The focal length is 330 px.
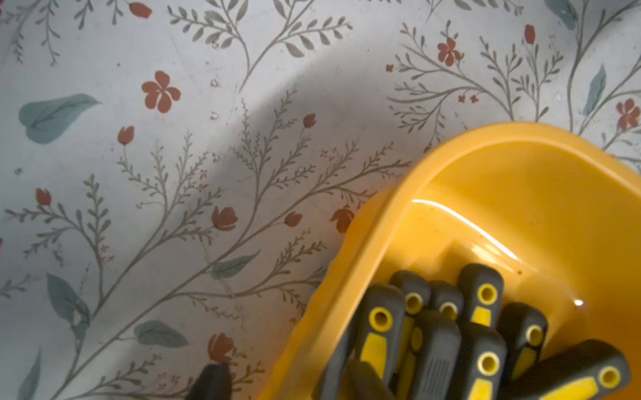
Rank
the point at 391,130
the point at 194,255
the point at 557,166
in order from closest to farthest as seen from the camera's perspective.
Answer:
the point at 557,166 → the point at 194,255 → the point at 391,130

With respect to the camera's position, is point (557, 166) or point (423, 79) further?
point (423, 79)

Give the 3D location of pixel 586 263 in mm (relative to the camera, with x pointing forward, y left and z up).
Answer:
(151, -109, -24)

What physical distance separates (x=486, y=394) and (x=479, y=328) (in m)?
0.021

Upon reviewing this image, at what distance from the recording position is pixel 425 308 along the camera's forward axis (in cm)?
14.1

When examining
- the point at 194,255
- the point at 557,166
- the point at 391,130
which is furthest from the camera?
the point at 391,130

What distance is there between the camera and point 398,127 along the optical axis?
0.526 feet

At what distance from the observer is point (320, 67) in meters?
0.153

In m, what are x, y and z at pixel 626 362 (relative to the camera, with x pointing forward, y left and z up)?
(0.141, -0.115, -0.058)

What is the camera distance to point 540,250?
156 mm

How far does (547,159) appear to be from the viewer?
0.372 ft

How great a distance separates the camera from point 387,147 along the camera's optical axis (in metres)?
0.159

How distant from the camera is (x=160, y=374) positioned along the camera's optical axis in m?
0.132

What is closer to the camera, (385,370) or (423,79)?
(385,370)

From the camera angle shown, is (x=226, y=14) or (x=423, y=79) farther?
(x=423, y=79)

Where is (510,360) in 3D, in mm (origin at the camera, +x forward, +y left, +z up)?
(149, -78, -63)

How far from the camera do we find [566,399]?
0.450 ft

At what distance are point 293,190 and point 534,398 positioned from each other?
0.120 metres

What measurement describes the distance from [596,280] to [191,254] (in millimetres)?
172

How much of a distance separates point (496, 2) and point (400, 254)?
0.129m

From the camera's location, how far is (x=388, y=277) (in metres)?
0.147

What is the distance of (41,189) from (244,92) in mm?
93

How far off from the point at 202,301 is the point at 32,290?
0.068m
